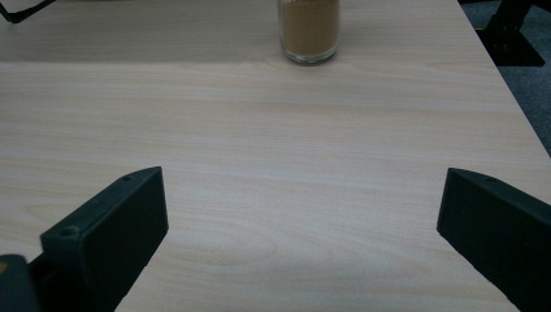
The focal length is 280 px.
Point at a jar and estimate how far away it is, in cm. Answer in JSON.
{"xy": [308, 16], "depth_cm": 22.8}
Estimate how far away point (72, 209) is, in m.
0.18
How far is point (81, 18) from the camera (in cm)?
39.2
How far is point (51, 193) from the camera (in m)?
0.19
